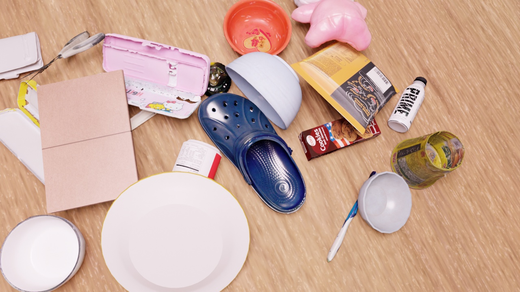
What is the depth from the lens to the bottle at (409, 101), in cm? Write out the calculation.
Edges: (422, 77), (394, 131)
True span parallel to the image plane ≈ 11.7 cm
Span in the image = sqrt((422 - 394)^2 + (131 - 77)^2) = 61 px
Focal length ≈ 370 px
Distance from the camera = focal length * true span / span in the image = 370 * 11.7 / 61 = 71.0 cm
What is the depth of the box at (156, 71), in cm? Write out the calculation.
Edges: (102, 63), (206, 89)
True span parallel to the image plane ≈ 18.3 cm
Span in the image = sqrt((206 - 102)^2 + (89 - 63)^2) = 107 px
Distance from the camera = focal length * true span / span in the image = 370 * 18.3 / 107 = 63.3 cm
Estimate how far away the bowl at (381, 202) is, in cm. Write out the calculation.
Edges: (385, 171), (385, 233)
True span parallel to the image plane ≈ 11.0 cm
Span in the image = 233 - 171 = 62 px
Distance from the camera = focal length * true span / span in the image = 370 * 11.0 / 62 = 65.6 cm
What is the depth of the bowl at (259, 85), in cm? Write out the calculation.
Edges: (234, 59), (294, 119)
True span parallel to the image plane ≈ 14.3 cm
Span in the image = sqrt((294 - 234)^2 + (119 - 59)^2) = 85 px
Distance from the camera = focal length * true span / span in the image = 370 * 14.3 / 85 = 62.2 cm
